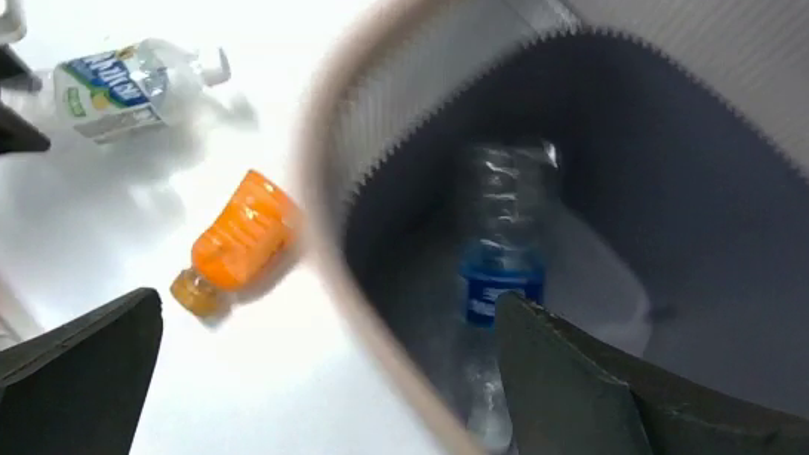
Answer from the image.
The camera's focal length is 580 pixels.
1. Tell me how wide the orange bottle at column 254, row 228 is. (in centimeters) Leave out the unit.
5.1
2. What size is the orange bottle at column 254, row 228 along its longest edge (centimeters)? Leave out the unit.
11.6
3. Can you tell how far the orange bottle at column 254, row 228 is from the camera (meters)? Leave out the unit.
0.433
